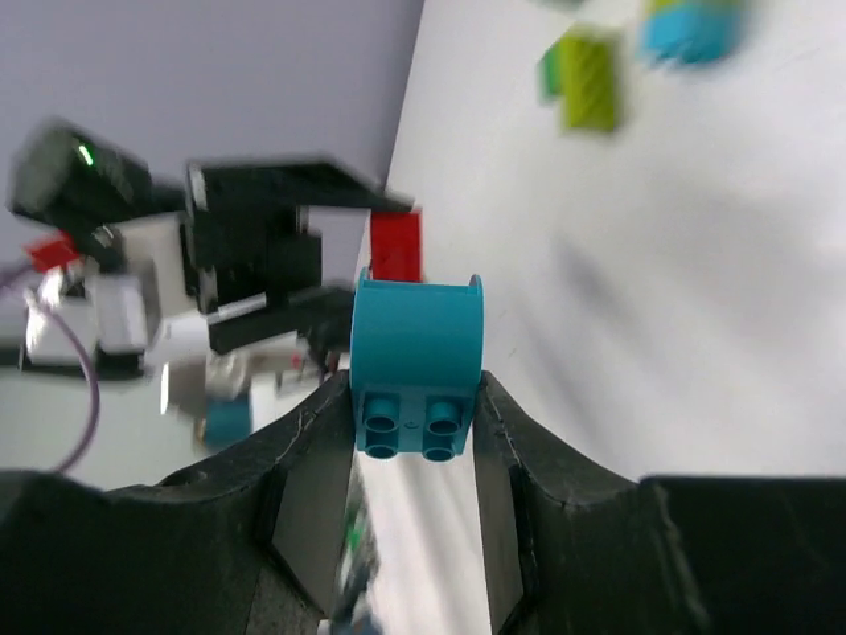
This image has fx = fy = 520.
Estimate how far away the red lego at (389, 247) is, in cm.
31.0
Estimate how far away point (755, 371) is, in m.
0.249
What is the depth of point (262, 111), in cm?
74.3
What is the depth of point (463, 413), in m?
0.139
